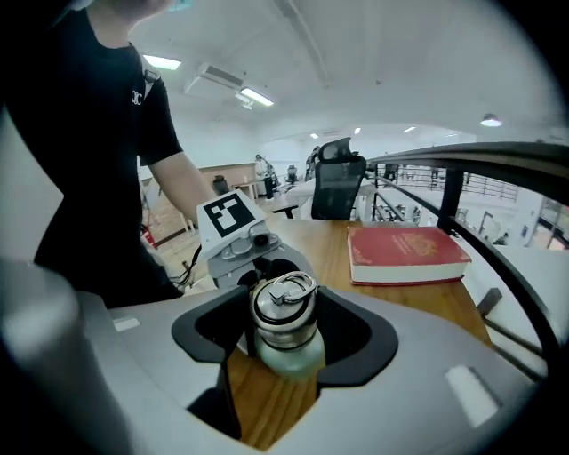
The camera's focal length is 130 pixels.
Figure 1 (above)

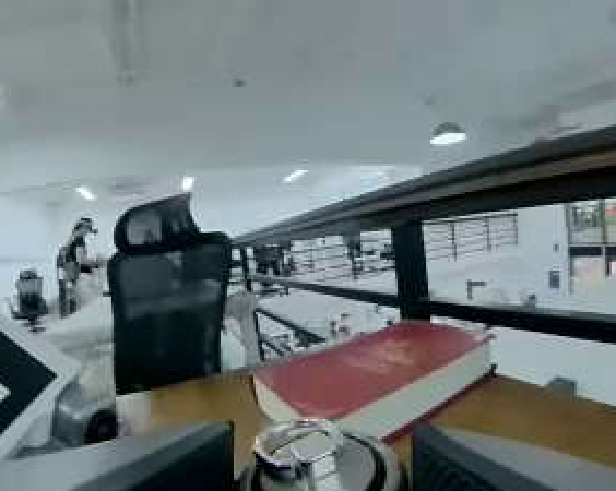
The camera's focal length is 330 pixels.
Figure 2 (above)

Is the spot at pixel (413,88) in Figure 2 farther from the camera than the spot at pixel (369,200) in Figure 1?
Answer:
yes
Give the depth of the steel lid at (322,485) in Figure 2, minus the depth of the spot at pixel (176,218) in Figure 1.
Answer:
-8.7 ft
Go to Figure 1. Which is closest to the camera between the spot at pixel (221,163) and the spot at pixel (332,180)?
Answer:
the spot at pixel (332,180)
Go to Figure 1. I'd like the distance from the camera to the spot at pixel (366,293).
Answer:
0.7 ft
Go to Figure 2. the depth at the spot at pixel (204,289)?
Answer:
3.1 ft
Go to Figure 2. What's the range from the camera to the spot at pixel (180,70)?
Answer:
12.2 ft
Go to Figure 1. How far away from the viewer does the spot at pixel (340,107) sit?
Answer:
9.7 ft
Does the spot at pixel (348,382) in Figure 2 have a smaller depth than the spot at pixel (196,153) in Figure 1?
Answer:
yes
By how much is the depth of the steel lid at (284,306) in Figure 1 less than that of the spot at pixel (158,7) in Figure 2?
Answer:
8.6 ft
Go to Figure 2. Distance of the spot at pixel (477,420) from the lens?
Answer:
0.9 ft
